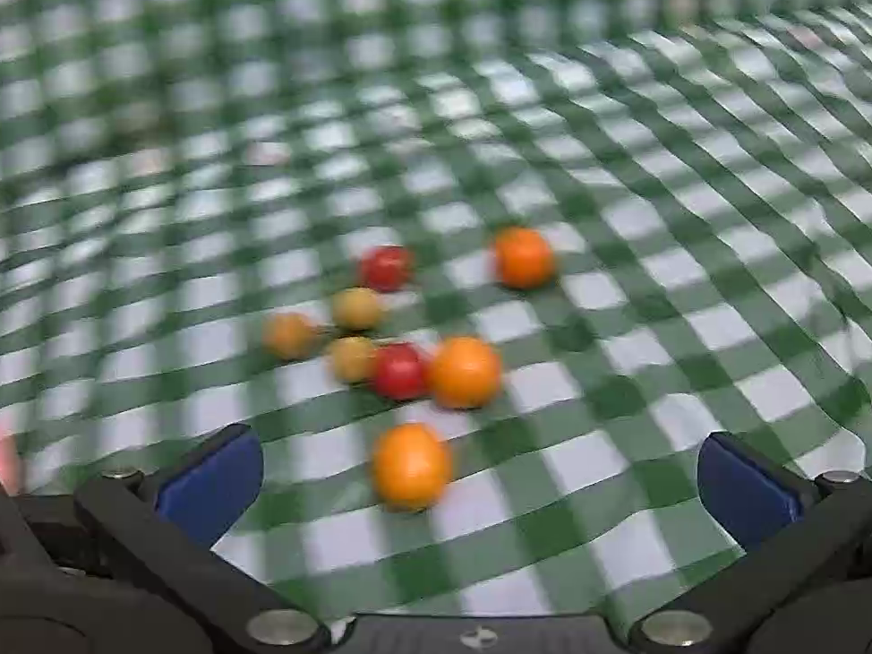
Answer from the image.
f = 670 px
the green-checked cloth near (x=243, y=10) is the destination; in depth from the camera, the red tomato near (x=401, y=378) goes farther
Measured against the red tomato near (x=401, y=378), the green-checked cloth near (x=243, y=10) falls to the left in the image.
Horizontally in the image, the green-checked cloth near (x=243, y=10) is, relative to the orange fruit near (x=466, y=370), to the left.
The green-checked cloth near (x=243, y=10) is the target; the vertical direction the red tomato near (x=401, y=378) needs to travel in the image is up.
